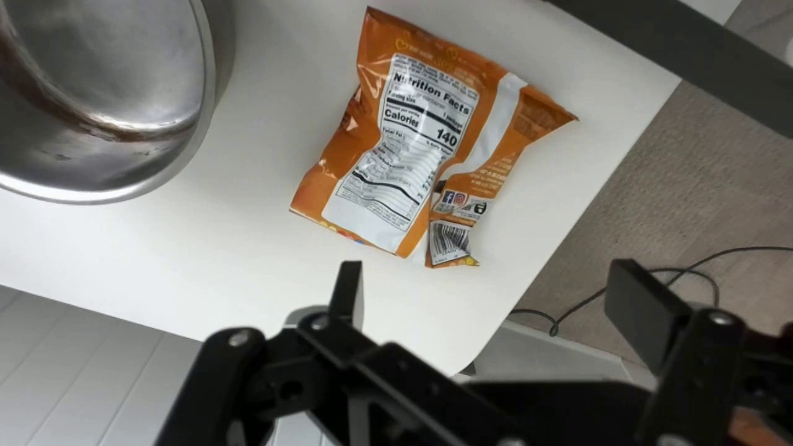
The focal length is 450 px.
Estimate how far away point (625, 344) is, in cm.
144.6
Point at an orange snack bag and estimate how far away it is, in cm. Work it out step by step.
Position in the image: (444, 119)
Edges: (386, 250), (476, 54)
Apparent size = √((476 - 386)² + (250 - 54)²) = 216 px
Physical size ≈ 12.9 cm
Depth = focal length · physical size / apparent size = 450 · 12.9 / 216 = 26.9 cm
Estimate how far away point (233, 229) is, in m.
0.32
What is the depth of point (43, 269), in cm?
34.1
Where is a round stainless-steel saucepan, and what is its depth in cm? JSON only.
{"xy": [116, 64], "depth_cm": 26.6}
